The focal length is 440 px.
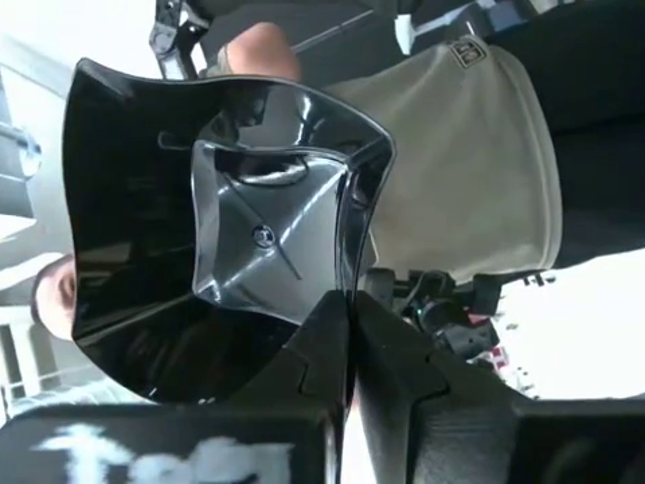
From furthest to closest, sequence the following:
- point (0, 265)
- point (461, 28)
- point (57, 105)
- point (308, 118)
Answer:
point (57, 105) → point (0, 265) → point (461, 28) → point (308, 118)

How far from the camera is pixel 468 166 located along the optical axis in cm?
68.1

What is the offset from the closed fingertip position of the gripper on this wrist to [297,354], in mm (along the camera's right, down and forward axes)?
(-13, 1, -38)

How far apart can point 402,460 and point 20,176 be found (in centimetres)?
254.9

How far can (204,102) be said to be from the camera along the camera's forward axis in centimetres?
13.1

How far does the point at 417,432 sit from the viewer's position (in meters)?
0.061

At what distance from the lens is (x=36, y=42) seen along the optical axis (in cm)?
316.7

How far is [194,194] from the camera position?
0.143m

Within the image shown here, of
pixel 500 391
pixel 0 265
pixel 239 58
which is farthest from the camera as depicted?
pixel 0 265

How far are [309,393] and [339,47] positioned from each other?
8.258 feet

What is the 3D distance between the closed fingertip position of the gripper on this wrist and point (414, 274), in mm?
529

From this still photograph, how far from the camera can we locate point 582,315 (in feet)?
10.122

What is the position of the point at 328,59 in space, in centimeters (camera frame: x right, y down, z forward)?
(3.2, -98.1, 234.2)

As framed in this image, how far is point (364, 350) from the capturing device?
8.6 centimetres

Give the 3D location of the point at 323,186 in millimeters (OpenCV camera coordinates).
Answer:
(0, -17, 133)

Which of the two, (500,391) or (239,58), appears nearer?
(500,391)

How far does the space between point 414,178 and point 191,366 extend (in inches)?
23.54

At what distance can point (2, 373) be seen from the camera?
2.175m

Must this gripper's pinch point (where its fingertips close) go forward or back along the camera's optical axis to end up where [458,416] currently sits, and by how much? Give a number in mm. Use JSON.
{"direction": "back", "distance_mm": 59}

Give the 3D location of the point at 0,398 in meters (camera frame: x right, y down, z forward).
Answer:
(-1.605, 0.781, 2.131)

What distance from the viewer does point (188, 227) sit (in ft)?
0.480

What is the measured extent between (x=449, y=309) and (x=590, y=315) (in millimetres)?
2938

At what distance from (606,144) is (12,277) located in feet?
8.766

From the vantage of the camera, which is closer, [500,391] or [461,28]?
[500,391]

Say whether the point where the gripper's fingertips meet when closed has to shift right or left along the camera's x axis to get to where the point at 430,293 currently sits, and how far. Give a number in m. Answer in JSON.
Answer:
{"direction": "right", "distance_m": 0.132}

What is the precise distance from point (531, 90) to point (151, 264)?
0.684 m

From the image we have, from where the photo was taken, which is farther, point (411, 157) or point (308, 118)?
point (411, 157)
